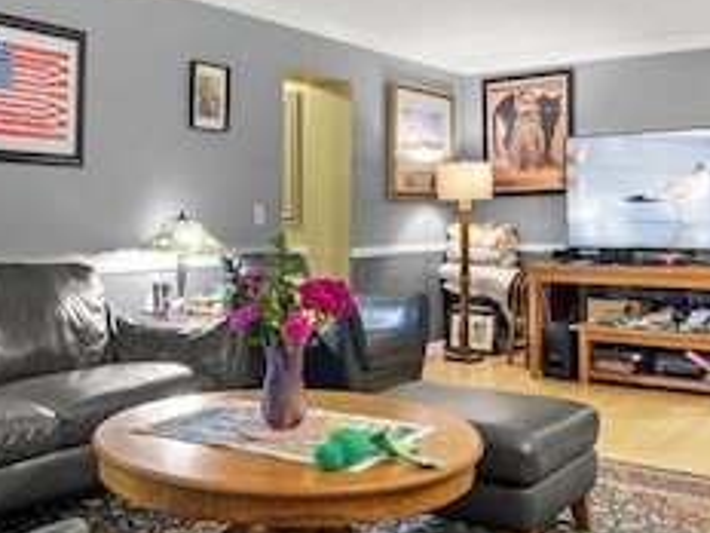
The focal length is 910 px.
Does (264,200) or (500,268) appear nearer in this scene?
(264,200)

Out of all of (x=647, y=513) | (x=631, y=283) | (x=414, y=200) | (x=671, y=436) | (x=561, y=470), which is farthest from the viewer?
(x=414, y=200)

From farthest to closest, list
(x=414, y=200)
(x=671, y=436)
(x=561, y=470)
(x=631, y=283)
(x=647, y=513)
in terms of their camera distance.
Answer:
(x=414, y=200)
(x=631, y=283)
(x=671, y=436)
(x=647, y=513)
(x=561, y=470)

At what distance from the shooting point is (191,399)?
279cm

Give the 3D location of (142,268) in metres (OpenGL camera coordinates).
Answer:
(-1.09, 0.00, -4.50)

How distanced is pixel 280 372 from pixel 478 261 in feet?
15.2

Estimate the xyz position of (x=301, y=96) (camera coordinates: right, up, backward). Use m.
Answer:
(-0.40, 1.22, -6.39)

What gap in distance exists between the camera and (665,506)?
136 inches

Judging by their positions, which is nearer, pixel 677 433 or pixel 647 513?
pixel 647 513

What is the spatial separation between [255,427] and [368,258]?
12.7 ft

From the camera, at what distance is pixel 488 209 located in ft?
24.0

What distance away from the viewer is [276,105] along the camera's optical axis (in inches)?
213

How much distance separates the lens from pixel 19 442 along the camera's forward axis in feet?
9.20

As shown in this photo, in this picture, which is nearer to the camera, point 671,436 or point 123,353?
point 123,353

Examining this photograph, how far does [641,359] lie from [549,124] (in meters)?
2.02

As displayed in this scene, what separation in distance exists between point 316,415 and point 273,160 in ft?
9.70

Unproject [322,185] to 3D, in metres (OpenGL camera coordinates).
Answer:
(-0.25, 0.57, -6.23)

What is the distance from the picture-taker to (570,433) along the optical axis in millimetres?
2900

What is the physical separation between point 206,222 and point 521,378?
2384 millimetres

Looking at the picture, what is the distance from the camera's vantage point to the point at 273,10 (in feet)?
17.3

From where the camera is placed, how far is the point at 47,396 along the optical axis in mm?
3078

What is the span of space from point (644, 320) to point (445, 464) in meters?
4.08

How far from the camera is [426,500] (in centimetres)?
212
